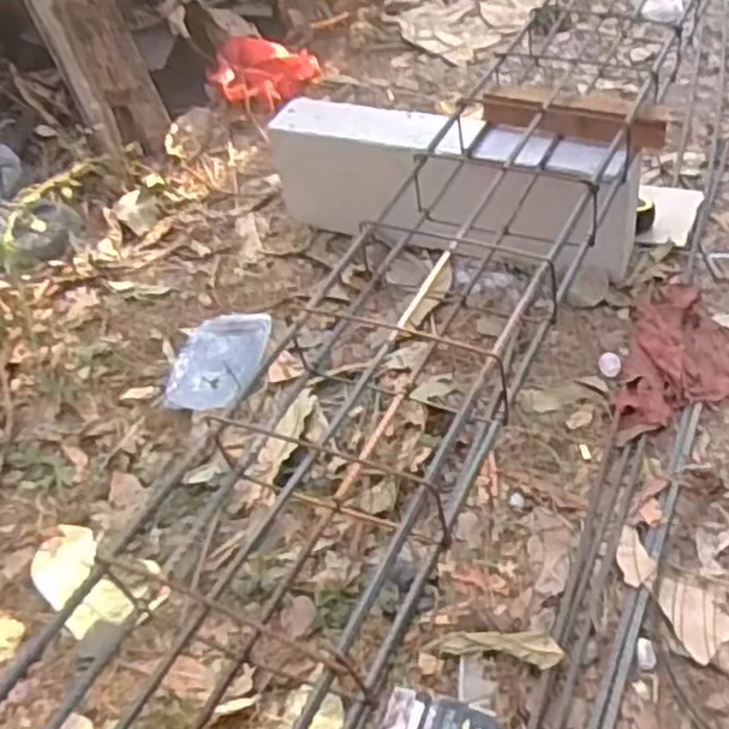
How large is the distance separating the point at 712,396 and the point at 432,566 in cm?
42.6

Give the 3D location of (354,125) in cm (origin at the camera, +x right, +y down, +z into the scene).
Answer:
(-1.4, -36.2, 119.3)

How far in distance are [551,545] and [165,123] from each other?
1066 mm

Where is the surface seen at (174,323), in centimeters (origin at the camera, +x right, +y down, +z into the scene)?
(-28.8, -6.5, 126.1)

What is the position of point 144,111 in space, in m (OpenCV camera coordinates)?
(-0.402, -0.468, 1.491)

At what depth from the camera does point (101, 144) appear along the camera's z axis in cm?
143.6

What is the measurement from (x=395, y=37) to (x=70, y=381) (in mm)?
986

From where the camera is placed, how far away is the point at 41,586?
0.981 metres

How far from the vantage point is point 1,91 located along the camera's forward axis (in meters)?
1.507

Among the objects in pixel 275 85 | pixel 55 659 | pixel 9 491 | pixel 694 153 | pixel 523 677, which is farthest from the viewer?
pixel 275 85

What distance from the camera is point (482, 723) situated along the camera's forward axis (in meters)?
0.798

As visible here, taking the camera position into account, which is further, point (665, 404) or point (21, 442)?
point (21, 442)

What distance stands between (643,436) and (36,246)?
0.982 meters

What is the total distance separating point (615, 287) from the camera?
115.2 centimetres

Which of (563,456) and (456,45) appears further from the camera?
(456,45)

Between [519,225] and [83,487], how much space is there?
66.3 centimetres

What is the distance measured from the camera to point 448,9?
5.745ft

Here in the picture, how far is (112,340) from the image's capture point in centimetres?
124.0

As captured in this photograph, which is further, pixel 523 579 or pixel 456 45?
pixel 456 45

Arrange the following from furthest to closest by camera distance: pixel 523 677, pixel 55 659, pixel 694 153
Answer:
1. pixel 694 153
2. pixel 55 659
3. pixel 523 677

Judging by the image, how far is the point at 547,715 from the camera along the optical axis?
79.0 cm

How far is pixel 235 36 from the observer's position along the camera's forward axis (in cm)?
155.9

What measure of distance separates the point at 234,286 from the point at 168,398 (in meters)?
0.228
